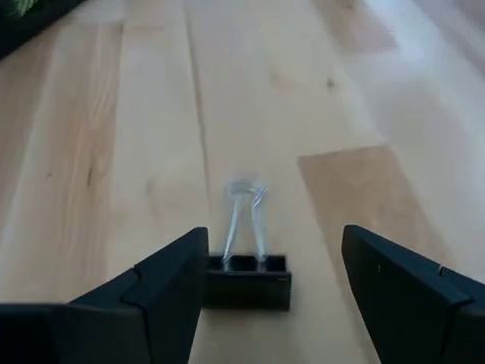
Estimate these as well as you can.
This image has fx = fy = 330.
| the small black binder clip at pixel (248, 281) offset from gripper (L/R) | left by 0.4 in |
